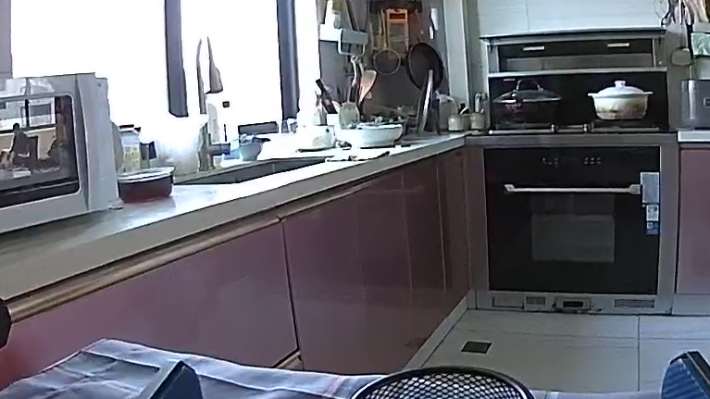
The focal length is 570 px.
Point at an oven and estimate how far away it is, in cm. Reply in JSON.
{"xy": [572, 215], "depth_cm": 236.0}
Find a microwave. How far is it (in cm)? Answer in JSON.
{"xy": [21, 153], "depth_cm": 73.4}
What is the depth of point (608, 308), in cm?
236.9
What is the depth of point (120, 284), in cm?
74.3
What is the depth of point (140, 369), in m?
0.475
